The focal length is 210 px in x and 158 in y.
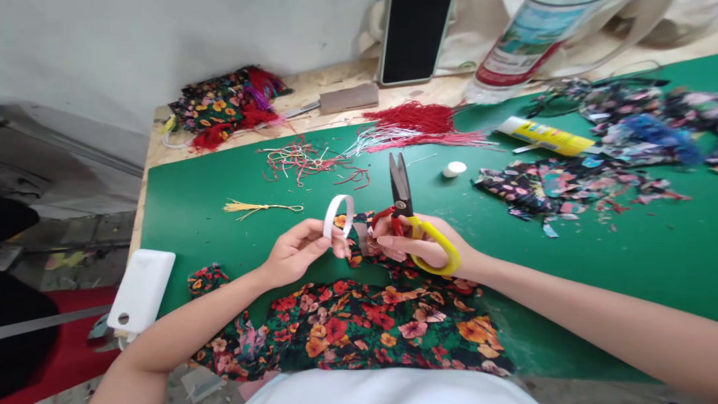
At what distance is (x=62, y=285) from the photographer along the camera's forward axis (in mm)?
851

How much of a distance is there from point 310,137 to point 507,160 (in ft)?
0.89

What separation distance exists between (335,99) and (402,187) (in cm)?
29.1

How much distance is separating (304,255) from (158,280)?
25.2 cm

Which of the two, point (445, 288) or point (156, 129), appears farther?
point (156, 129)

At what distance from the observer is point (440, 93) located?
0.40 m

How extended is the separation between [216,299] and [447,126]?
0.43m

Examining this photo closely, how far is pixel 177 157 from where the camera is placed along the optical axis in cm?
34.8

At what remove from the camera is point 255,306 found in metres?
0.25

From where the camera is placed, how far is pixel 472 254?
249 millimetres

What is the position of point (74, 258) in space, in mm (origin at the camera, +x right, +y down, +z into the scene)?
(-1930, 514, 939)

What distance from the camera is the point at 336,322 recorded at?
0.807 ft

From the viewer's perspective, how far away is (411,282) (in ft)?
0.89

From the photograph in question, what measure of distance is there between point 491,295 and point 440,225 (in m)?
0.13

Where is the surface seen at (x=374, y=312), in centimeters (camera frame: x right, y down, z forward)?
(1.8, 17.3, 25.5)

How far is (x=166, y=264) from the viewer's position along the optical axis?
0.817ft

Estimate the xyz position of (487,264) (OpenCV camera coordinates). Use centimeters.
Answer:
(11.9, 8.2, 24.8)

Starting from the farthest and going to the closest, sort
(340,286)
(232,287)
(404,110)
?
(404,110)
(340,286)
(232,287)

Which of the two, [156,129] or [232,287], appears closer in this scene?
[232,287]

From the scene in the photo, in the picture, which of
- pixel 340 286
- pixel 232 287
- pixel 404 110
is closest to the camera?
pixel 232 287

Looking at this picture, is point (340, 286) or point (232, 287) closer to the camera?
point (232, 287)

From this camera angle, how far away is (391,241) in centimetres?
22.6

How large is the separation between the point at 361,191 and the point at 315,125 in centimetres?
17.9
